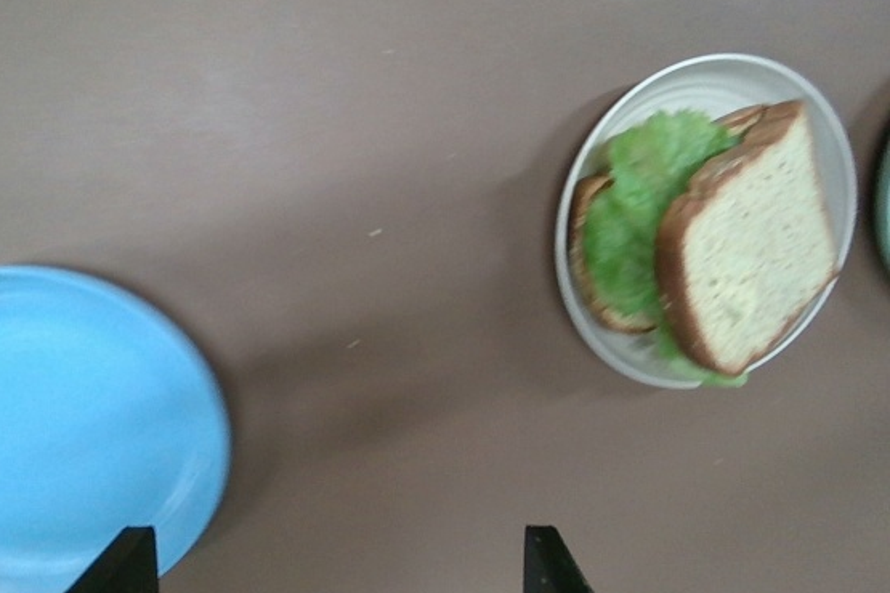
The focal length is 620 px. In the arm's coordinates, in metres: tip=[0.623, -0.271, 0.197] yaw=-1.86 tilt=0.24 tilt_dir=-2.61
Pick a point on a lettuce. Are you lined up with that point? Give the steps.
Lettuce: at (637, 196)
Going straight down, the gripper lands at: (301, 326)
Error right in the image ≈ 0.181 m
Error up in the image ≈ 0.071 m
Image right, in the arm's axes = (cos(yaw), sin(yaw)) = (cos(-1.86), sin(-1.86)) = (-0.285, -0.958)
Image up, in the arm's axes = (-sin(yaw), cos(yaw)) = (0.958, -0.285)
Move = error right × image right + error up × image up = 0.181 × (-0.285, -0.958) + 0.071 × (0.958, -0.285) = (0.016, -0.194) m
Goal = tip + move = (0.623, -0.271) + (0.016, -0.194) = (0.639, -0.465) m
Length of the move = √(0.016² + (-0.194)²) = 0.195 m
Lined up (within 0.02 m)? 0.195 ≥ 0.02, so no
